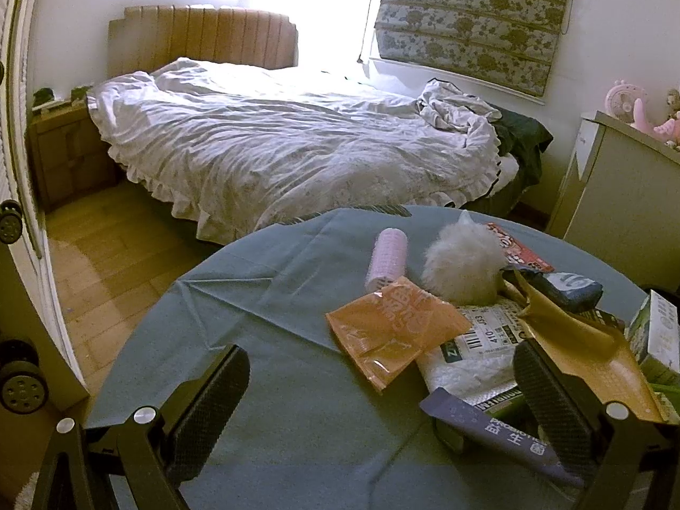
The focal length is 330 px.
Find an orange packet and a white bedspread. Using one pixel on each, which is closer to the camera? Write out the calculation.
Orange packet: at (384, 329), depth ≈ 19.8 cm
White bedspread: at (245, 149), depth ≈ 73.4 cm
Depths: 19.8 < 73.4
Closer: orange packet
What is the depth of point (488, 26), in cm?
153.5
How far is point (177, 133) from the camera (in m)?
0.879
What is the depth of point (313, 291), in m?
0.233
